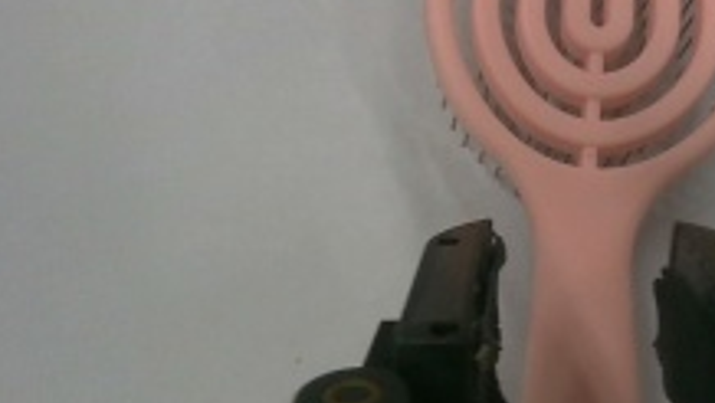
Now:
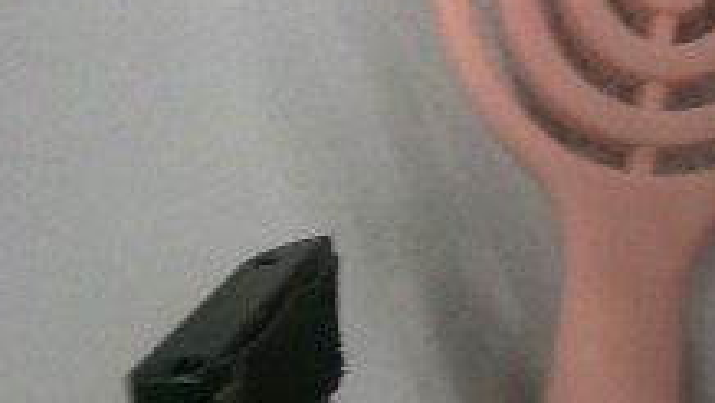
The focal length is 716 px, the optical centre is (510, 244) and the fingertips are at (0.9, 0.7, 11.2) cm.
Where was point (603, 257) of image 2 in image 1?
[566, 231]
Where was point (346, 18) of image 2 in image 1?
[361, 88]
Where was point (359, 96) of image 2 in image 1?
[374, 144]
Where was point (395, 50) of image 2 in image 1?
[399, 111]
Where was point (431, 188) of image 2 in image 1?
[428, 211]
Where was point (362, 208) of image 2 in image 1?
[378, 227]
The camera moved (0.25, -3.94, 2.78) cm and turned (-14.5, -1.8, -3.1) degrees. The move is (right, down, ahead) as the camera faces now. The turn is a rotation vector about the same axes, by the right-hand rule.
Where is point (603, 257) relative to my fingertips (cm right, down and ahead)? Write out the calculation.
In image 1: (566, 231)
Lens distortion: small
Corrected for the turn = (566, 231) rotated by (14.5, 1.8, 3.1) degrees = (597, 49)
Shift in y = 49 − 257 = -208 px
Pixels from centre = 49 − 244 = -195 px
Depth = (focal length × move down − pixels from centre × move ahead) / shift = (716 × (-3.94) − (-195) × 2.78) / (-208) = (-2821.04 − (-542.1)) / (-208) = -2278.94 / (-208) = 11.0 cm
Right of the camera = (x − centre x) × depth / focal length = (603 − 510) × 11.0 / 716 = 1.4 cm
Down from the camera = (y − centre y) × depth / focal length = (257 − 244) × 11.0 / 716 = 0.2 cm
From the fingertips = (right, down, depth) − fingertips = (1.4, 0.2, 11.0) − (0.9, 0.7, 11.2) = (0.5, -0.5, -0.2) cm
Between the fingers? yes
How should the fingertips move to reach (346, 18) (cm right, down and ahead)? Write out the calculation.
In image 1: (361, 88)
Lens distortion: small
Corrected for the turn = (361, 88) rotated by (14.5, 1.8, 3.1) degrees = (386, -124)
Shift in y = -124 − 18 = -142 px
Pixels from centre = -124 − 244 = -368 px
Depth = (focal length × move down − pixels from centre × move ahead) / shift = (716 × (-3.94) − (-368) × 2.78) / (-142) = (-2821.04 − (-1023.04)) / (-142) = -1798 / (-142) = 12.7 cm
Right of the camera = (x − centre x) × depth / focal length = (346 − 510) × 12.7 / 716 = -2.9 cm
Down from the camera = (y − centre y) × depth / focal length = (18 − 244) × 12.7 / 716 = -4.0 cm
From the fingertips = (right, down, depth) − fingertips = (-2.9, -4.0, 12.7) − (0.9, 0.7, 11.2) = (-3.8, -4.7, 1.5) cm
Between the fingers? no
